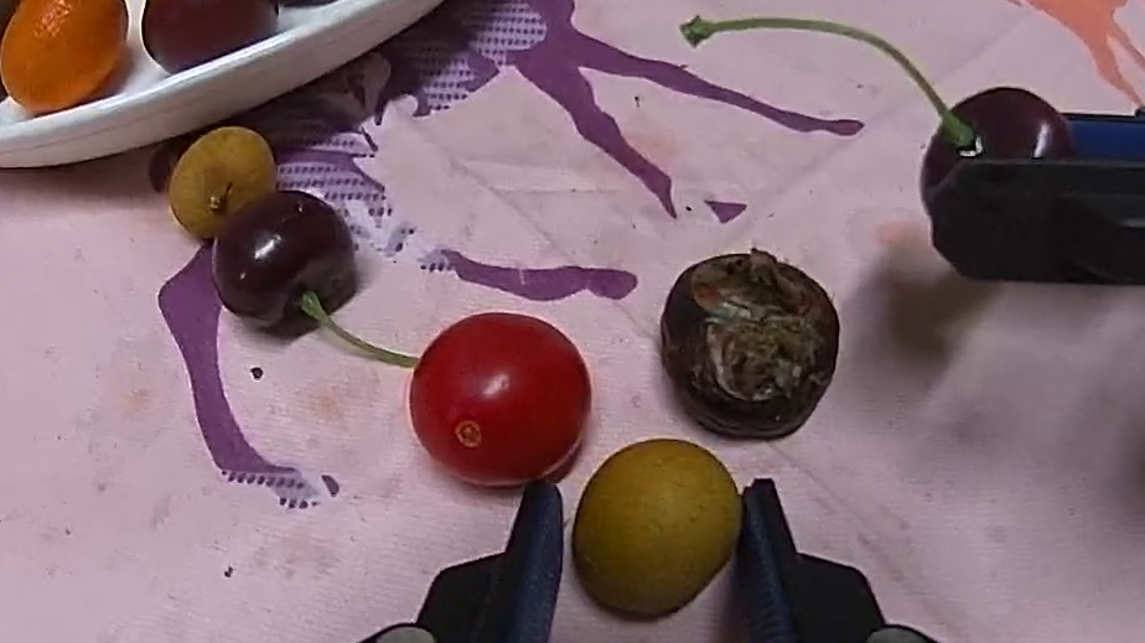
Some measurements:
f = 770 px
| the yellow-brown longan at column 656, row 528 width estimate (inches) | 1 |
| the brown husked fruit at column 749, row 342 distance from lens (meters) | 0.13 |
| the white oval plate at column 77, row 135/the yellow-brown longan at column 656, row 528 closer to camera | yellow-brown longan |
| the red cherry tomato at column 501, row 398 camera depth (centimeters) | 11 |
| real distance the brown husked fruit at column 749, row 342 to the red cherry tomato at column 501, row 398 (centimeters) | 4 |
